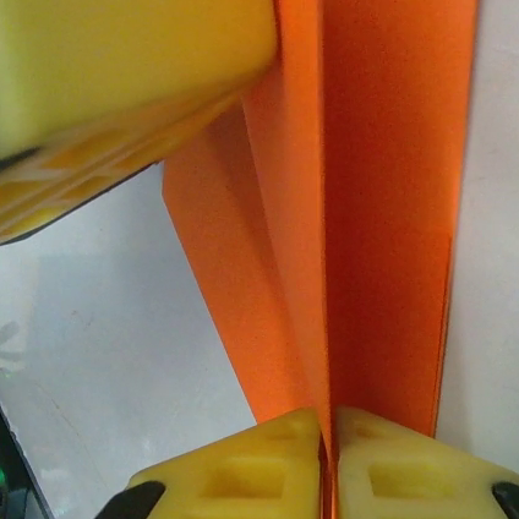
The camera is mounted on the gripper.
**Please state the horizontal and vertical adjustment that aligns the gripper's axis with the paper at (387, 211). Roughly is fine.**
right 0.01 m, up 0.04 m

